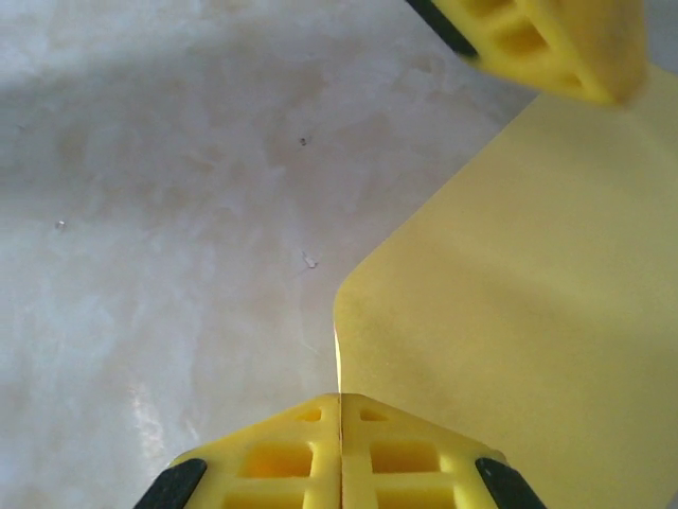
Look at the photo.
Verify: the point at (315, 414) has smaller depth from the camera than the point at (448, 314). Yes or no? yes
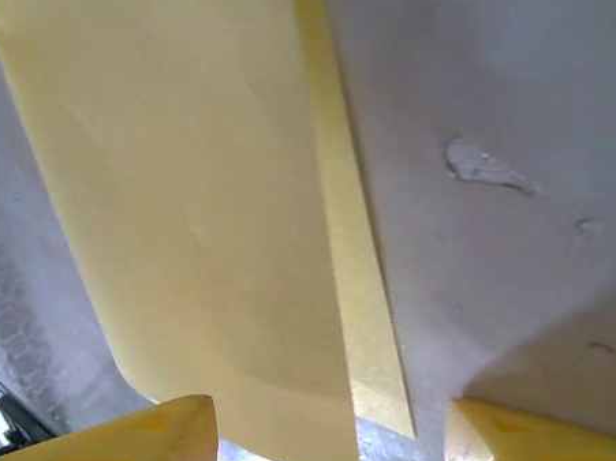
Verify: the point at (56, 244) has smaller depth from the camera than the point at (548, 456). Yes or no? no
